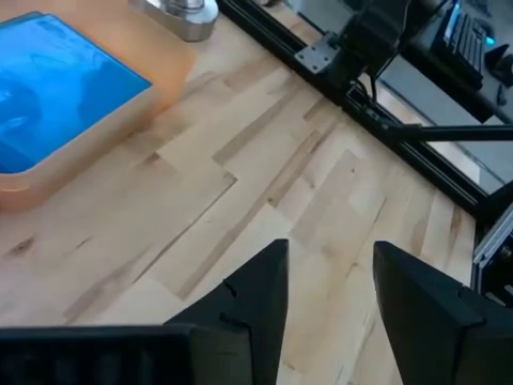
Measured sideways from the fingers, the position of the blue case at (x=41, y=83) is 25 cm left.
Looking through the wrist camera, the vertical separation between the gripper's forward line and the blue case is 4 cm up.
